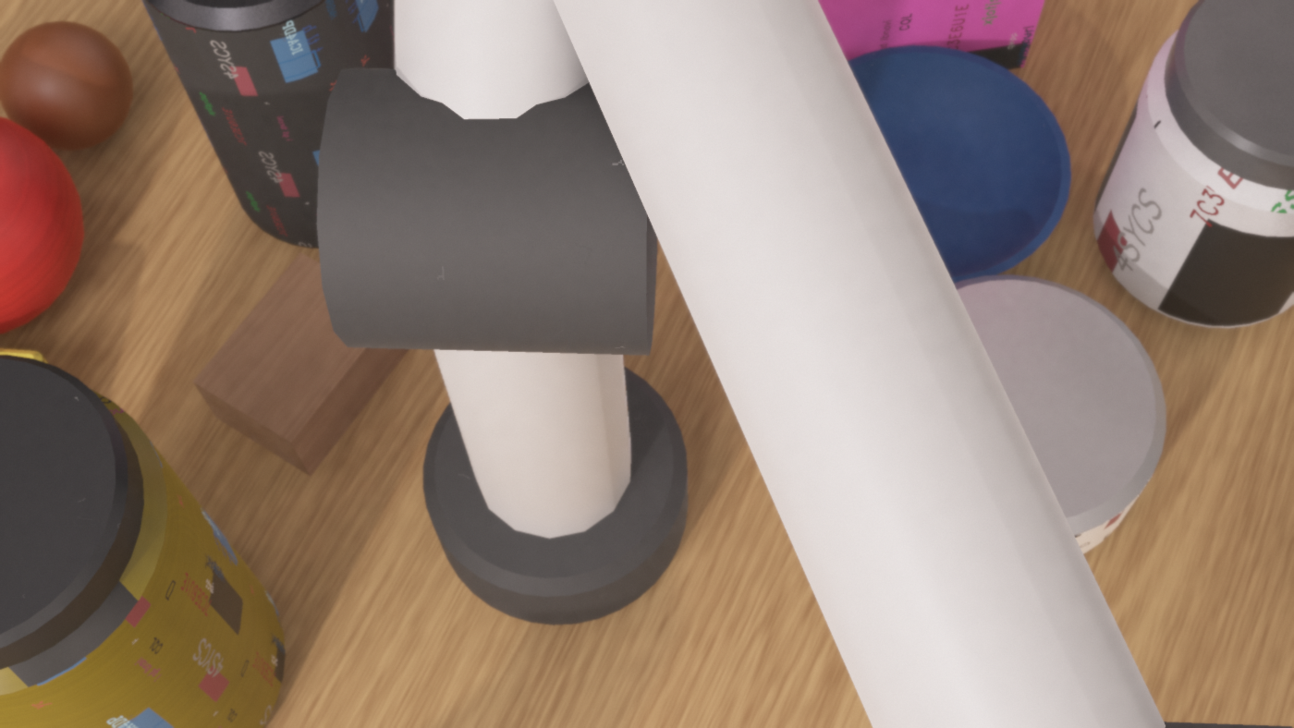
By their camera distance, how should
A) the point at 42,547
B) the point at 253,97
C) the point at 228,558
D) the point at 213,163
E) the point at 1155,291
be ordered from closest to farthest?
the point at 42,547 < the point at 228,558 < the point at 253,97 < the point at 1155,291 < the point at 213,163

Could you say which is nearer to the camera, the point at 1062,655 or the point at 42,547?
the point at 1062,655

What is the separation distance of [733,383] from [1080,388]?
215 millimetres

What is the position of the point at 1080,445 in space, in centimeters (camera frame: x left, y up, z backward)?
(-12.3, -2.3, -44.8)

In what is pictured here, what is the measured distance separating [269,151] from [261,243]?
64mm

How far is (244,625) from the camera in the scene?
41.5cm

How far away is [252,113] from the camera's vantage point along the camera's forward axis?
1.480ft

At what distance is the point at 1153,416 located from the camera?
45.2 centimetres

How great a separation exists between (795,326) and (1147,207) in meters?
0.246

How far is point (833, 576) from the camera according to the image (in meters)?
0.260

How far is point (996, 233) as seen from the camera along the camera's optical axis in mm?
513

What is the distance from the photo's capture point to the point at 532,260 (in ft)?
0.989

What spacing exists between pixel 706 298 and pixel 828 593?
0.177ft

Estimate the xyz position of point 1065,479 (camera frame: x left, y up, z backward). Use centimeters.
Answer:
(-11.7, -3.3, -44.4)

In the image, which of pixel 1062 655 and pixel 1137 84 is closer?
pixel 1062 655

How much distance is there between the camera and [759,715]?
452mm

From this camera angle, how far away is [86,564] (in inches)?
12.94

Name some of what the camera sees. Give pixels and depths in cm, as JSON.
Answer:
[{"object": "ball", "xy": [66, 85], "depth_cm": 51.0}]
